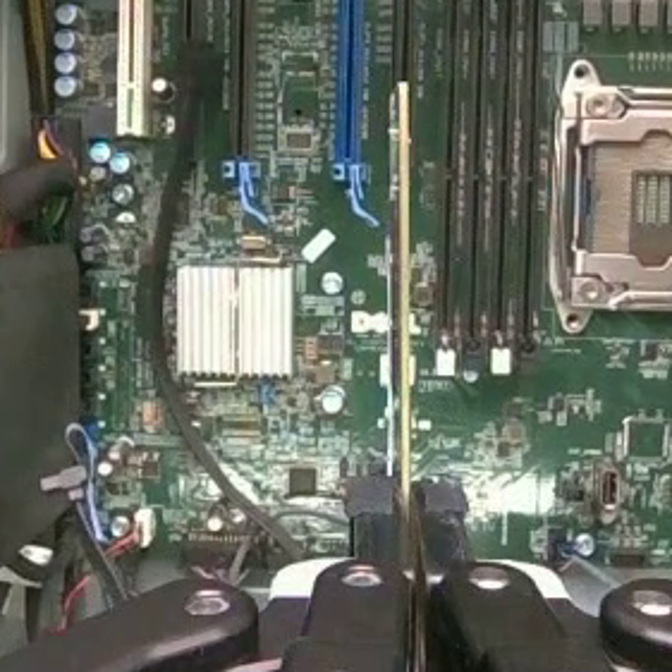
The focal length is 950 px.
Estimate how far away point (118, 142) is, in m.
0.365
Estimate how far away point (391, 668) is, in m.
0.088
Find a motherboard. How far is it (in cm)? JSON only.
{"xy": [622, 5], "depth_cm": 34.8}
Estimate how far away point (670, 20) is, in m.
0.347
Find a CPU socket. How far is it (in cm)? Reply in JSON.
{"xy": [654, 173], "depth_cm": 35.4}
